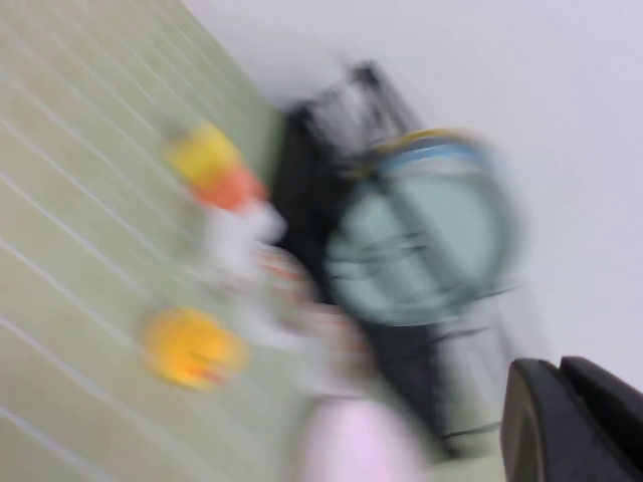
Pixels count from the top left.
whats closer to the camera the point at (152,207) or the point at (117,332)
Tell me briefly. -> It looks like the point at (117,332) is nearer.
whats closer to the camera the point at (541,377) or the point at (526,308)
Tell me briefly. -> It looks like the point at (541,377) is nearer.
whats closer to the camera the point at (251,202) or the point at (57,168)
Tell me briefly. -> It looks like the point at (57,168) is nearer.
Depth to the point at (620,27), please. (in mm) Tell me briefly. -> The point at (620,27) sits about 706 mm away.
